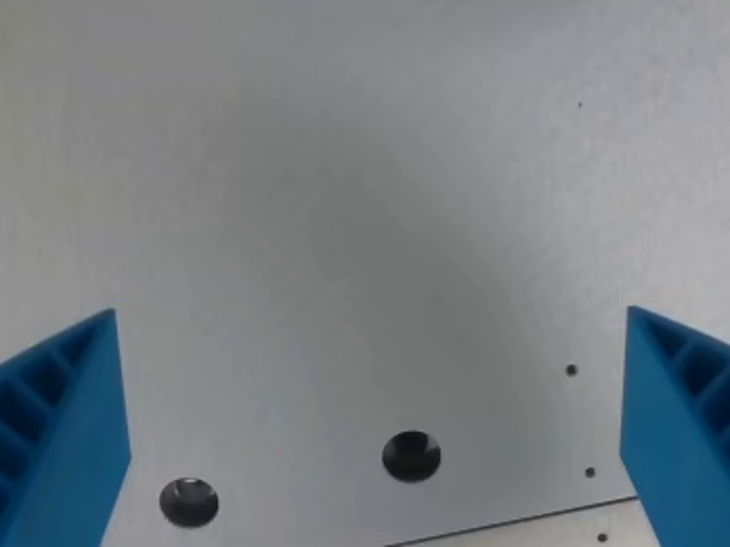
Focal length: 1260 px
[request] Along the viewing direction, how far away is the spot at (607,187)? Answer in centimeters. Use a full sentence.
[reply] The distance from the camera to the spot at (607,187) is 35.1 centimeters.
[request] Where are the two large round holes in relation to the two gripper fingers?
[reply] The two large holes are in the surface, between the left and right fingers.
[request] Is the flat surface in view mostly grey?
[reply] Yes, it is grey.
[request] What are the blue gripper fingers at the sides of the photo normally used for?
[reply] They are used for gripping and holding objects.
[request] distance camera the grey desk at pixel (332,147)
Answer in centimeters. Use a full sentence.
[reply] Along the camera's viewing axis, the grey desk at pixel (332,147) is 34.6 centimeters out.
